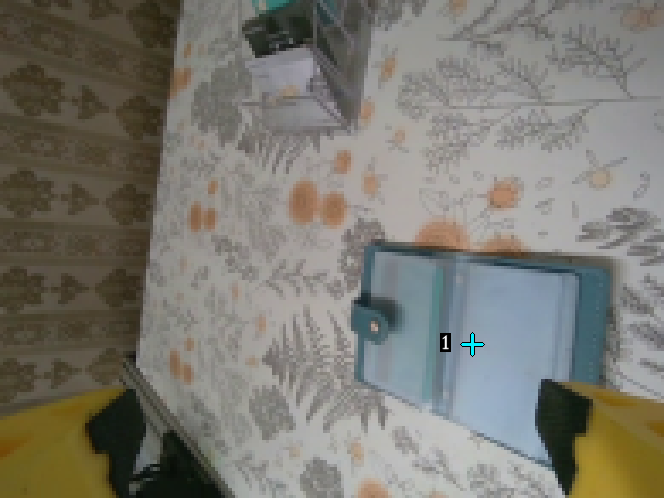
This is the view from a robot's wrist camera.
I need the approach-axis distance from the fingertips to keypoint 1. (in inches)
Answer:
4.7 inches
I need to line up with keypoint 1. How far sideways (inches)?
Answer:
right 3.1 inches
